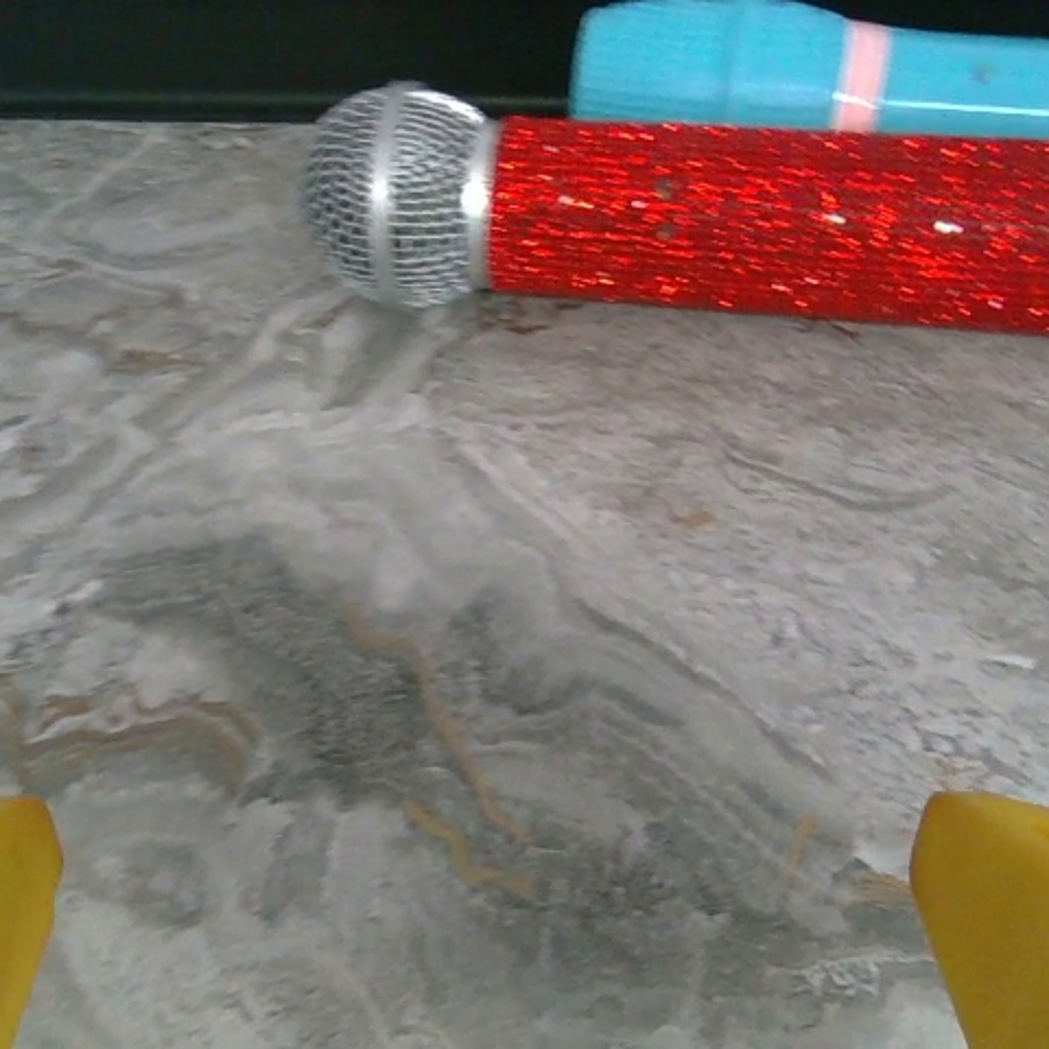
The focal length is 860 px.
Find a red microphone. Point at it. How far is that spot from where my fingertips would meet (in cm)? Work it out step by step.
Where the fingertips would meet: pixel (479, 848), depth ≈ 9.3 cm
Red microphone: pixel (440, 202), depth ≈ 18.6 cm
Ahead = object depth - fingertip depth = 18.6 - 9.3 = 9.3 cm
Right of the fingertips ≈ -0.7 cm
Down from the fingertips ≈ -10.5 cm
Straight-line distance = √(ahead² + right² + down²) = √(9.3² + (-0.7)² + (-10.5)²) = 14.0 cm
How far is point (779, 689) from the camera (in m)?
0.169
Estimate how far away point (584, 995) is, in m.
0.149
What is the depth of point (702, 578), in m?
0.181
